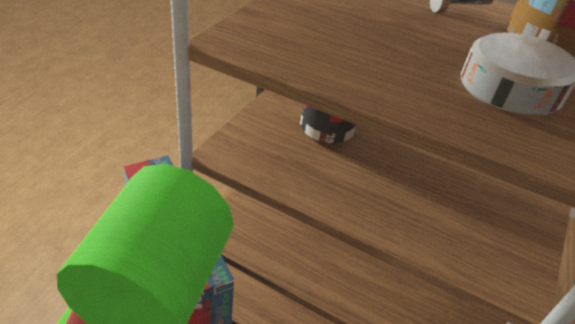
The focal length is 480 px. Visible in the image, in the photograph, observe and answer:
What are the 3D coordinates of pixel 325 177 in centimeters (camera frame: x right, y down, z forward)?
(4.1, 1.7, 54.5)

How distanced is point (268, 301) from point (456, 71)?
0.44 m

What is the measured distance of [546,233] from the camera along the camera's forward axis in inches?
20.37

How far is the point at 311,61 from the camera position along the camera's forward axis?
0.45m

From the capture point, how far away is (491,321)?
0.59 m

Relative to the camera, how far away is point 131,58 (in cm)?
247.0

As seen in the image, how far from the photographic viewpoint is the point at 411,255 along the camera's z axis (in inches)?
18.68

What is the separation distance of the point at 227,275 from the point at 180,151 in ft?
0.54

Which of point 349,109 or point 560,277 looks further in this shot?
point 560,277

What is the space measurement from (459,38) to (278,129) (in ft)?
0.73

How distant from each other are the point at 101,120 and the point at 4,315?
3.159ft

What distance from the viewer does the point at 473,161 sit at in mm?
376

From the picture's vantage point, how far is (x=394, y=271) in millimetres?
633

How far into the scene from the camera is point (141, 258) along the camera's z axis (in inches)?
8.85

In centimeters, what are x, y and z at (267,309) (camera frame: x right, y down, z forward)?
(-3.1, 22.3, 72.7)

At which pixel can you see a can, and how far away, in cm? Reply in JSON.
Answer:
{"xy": [520, 73], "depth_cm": 39.8}
